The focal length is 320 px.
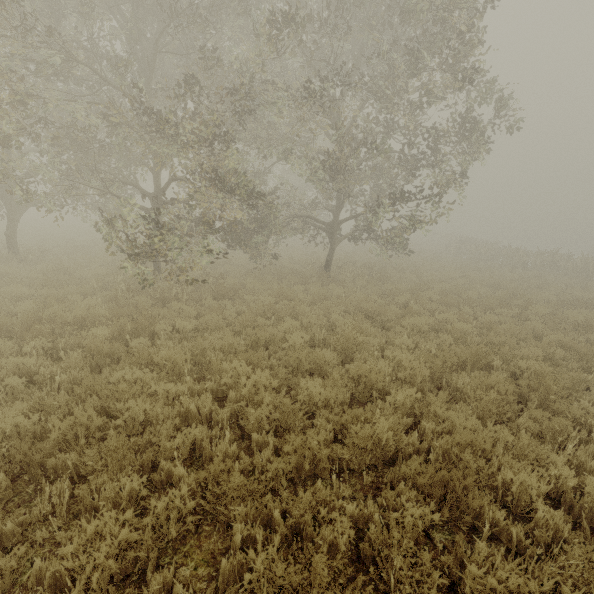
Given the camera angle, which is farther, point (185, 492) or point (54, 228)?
point (54, 228)

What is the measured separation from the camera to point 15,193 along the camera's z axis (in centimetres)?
923

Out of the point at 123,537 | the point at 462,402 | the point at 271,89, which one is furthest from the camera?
the point at 271,89

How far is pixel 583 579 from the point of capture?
8.48ft

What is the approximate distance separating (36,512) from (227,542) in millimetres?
2007

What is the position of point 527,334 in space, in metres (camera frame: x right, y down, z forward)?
(6.83, 1.13, 9.66)

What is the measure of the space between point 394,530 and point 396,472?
1.31 m

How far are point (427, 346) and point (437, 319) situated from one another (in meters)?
3.45

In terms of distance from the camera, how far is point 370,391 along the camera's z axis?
580 cm

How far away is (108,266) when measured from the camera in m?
13.0

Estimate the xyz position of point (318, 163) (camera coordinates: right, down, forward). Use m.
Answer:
(0.75, -4.77, 11.62)

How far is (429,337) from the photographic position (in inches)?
336

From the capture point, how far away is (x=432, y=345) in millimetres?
7795

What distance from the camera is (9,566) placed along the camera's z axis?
2.53 meters

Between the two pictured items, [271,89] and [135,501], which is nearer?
[135,501]

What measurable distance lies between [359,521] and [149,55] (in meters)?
14.6

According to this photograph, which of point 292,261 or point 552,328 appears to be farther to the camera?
point 292,261

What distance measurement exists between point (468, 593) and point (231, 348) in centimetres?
513

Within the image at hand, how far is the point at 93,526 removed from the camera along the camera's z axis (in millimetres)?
2642

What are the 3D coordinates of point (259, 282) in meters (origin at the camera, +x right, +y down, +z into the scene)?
(-1.38, -0.51, 11.63)

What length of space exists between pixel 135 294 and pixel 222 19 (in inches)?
413

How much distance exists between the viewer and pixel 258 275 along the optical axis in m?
13.6

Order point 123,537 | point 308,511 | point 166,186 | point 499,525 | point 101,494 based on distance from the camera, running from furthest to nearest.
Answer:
point 166,186
point 499,525
point 101,494
point 308,511
point 123,537
